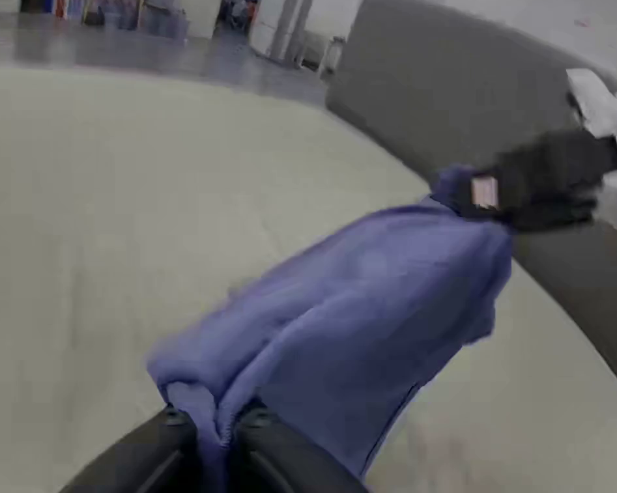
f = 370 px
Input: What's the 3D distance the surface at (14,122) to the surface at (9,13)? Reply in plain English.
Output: Taking depth into account, the surface at (14,122) and the surface at (9,13) are 6.63 meters apart.
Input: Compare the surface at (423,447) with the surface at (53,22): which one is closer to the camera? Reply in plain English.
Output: Of the surface at (423,447) and the surface at (53,22), the lower depth value goes to the surface at (423,447).
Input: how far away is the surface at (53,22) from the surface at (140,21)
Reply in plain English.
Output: A string stretched from the surface at (140,21) to the surface at (53,22) would measure 1.44 meters.
